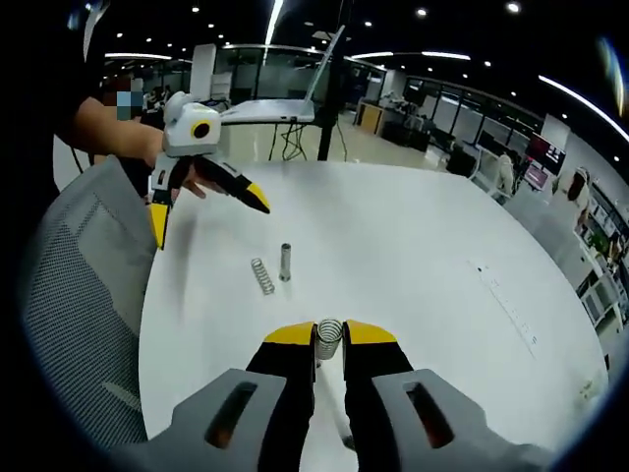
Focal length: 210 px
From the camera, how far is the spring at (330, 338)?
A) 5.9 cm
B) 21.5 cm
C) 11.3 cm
C
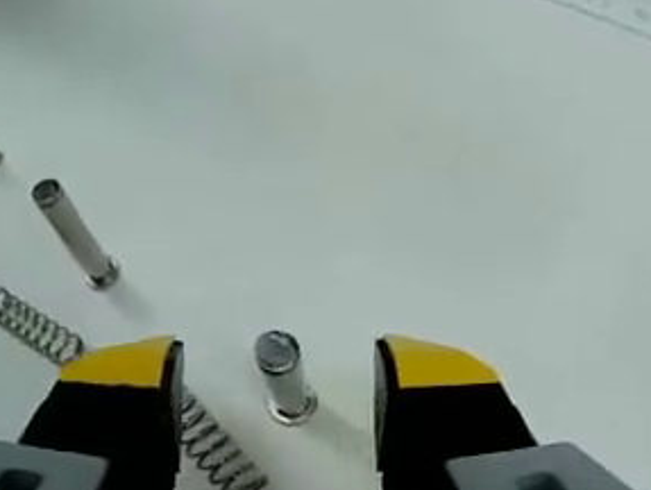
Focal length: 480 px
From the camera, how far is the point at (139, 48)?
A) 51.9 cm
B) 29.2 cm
B
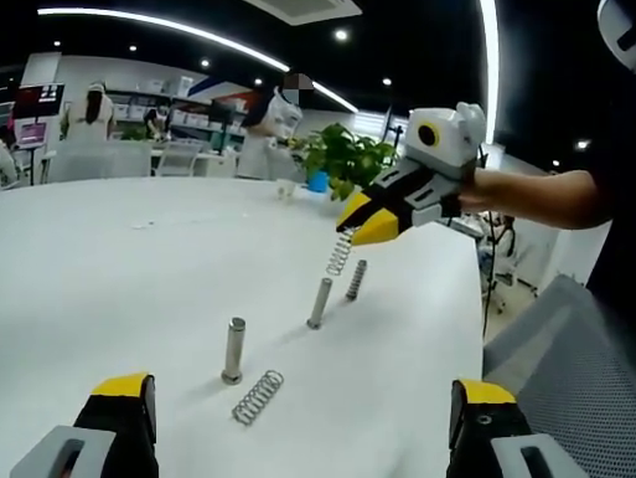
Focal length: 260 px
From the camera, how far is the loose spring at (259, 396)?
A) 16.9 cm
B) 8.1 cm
A
